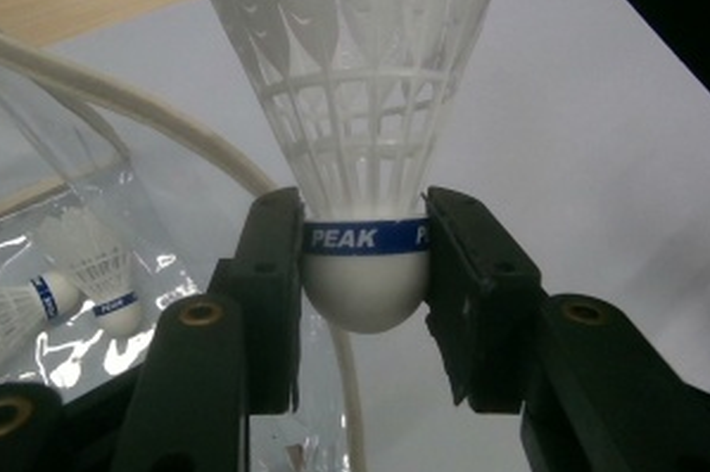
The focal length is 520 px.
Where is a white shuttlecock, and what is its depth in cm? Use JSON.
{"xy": [81, 245], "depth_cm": 30.4}
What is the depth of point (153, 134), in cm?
36.7
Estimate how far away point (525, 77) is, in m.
0.467
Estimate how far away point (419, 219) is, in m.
0.094
